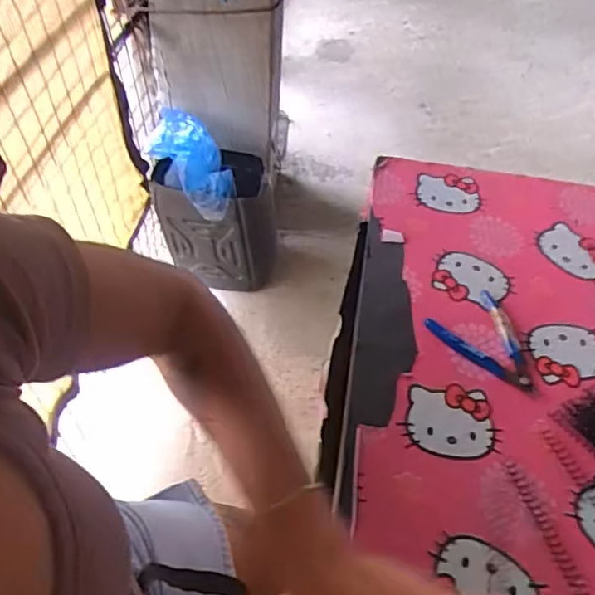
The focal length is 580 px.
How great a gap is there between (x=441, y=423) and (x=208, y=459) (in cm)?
105.2

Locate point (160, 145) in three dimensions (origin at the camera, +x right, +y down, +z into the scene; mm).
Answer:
(-350, -388, 1486)

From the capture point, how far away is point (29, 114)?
101.8 cm

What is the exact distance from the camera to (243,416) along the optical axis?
0.430 m

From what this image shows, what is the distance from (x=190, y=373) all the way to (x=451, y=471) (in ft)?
0.801

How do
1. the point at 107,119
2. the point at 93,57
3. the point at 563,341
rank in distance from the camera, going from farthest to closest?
the point at 107,119 > the point at 93,57 > the point at 563,341

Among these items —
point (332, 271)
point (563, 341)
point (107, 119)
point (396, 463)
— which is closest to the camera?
point (396, 463)

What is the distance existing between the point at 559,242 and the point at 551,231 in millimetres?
19

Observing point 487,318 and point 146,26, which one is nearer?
point 487,318

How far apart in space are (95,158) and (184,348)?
3.284ft

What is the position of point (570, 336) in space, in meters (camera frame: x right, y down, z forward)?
(0.284, 0.041, 0.604)

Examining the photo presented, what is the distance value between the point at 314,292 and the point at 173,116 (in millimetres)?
636

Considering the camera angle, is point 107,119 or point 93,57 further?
point 107,119

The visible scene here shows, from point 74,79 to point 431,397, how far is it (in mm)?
975

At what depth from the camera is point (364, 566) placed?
14.37 inches

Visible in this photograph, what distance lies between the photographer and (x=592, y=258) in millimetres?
676

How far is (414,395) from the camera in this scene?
545 millimetres

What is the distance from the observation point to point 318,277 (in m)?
1.851

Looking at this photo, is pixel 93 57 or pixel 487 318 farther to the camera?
pixel 93 57

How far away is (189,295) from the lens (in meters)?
0.425

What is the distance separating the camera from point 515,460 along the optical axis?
51.0cm

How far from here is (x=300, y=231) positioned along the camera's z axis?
6.430 ft

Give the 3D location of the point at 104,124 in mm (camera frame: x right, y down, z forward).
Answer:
(-434, -391, 1312)
